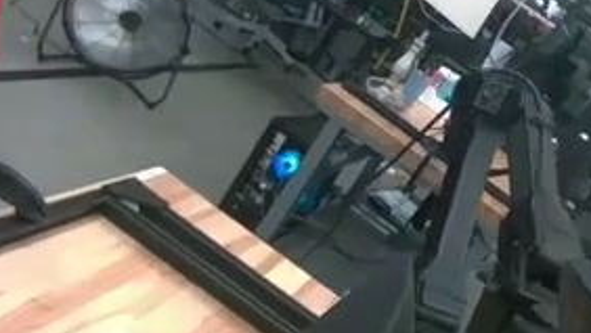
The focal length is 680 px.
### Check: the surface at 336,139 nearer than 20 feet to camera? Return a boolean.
true

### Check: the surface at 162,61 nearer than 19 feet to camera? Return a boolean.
true

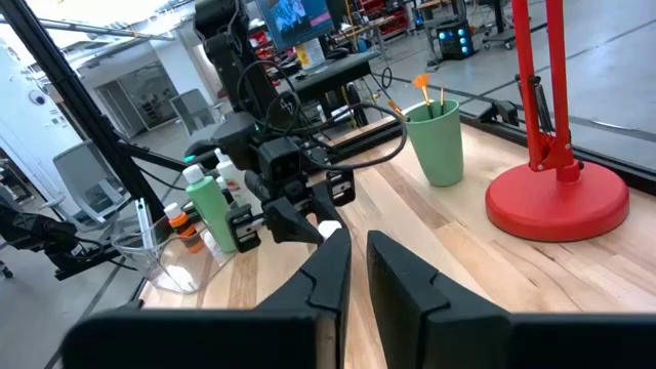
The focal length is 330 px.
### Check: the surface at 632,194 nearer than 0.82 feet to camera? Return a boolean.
false

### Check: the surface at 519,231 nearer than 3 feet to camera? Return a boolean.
true

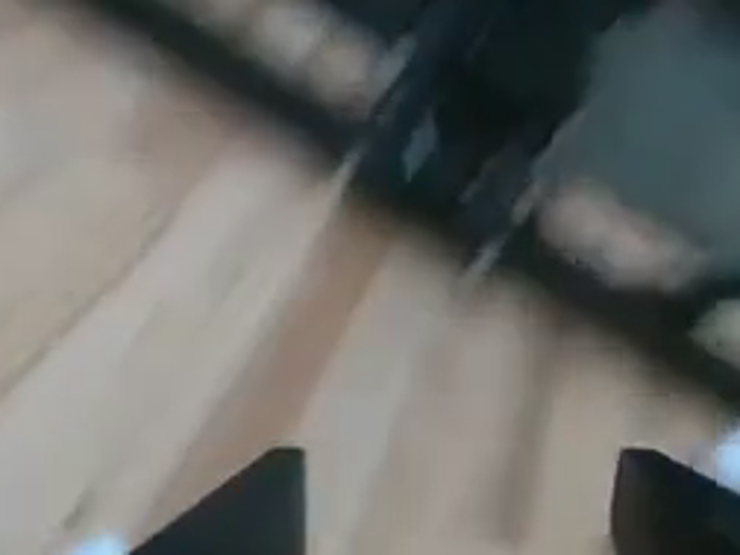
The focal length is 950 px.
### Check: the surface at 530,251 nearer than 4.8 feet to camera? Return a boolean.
true

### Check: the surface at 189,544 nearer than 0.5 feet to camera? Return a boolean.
true

